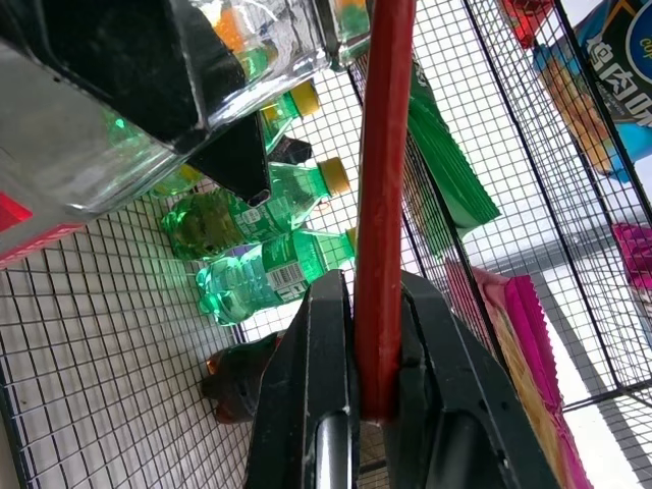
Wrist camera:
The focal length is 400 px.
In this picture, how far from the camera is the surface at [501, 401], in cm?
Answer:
~6.1 cm.
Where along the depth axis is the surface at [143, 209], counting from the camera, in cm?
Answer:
~31.7 cm.
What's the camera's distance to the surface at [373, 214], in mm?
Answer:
~60 mm.
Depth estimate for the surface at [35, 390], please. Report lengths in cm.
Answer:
~16.9 cm.
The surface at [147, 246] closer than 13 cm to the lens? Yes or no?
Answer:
No.
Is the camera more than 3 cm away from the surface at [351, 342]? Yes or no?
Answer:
Yes.
